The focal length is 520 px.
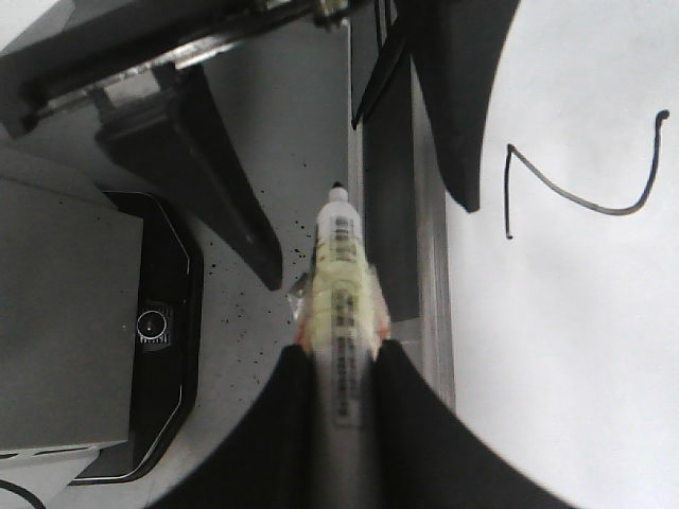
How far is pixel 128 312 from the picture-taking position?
0.864m

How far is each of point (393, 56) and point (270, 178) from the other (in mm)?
639

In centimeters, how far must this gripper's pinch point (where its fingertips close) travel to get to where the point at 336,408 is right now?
2.1

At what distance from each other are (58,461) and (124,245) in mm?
333

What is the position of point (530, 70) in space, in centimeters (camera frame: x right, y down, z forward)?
(10.2, -9.4, 28.5)

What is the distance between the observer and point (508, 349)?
27.3cm

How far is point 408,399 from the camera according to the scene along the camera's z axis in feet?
0.287

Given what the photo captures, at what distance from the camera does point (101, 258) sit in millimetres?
778

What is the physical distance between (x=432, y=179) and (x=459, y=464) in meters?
0.265

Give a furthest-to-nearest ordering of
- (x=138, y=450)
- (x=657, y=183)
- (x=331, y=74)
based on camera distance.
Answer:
(x=331, y=74), (x=138, y=450), (x=657, y=183)

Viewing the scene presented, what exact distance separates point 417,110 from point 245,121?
92.5 cm

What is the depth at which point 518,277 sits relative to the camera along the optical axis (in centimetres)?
27.4

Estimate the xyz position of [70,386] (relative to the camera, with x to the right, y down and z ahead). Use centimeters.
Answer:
(-35.5, 18.6, 68.1)

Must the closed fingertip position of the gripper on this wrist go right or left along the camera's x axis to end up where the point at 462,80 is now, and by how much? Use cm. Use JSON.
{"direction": "right", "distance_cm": 3.0}

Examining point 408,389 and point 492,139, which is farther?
point 492,139

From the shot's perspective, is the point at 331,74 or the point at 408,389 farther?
the point at 331,74

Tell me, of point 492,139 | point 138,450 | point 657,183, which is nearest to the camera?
point 657,183

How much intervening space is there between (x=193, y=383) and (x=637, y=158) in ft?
3.126

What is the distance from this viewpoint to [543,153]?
10.74 inches

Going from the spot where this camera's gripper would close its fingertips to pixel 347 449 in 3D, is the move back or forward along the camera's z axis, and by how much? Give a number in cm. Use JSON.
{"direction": "back", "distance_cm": 2.8}

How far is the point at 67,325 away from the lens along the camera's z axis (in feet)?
2.239

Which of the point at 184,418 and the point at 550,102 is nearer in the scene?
the point at 550,102

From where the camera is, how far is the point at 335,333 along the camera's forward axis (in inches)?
4.50

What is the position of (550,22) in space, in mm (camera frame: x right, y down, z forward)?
(110, -118, 280)

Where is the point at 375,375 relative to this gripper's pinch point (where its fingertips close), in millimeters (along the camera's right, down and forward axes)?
(5, -6, -16)

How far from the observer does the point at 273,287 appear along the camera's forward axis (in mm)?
174

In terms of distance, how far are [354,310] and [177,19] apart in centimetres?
8.3
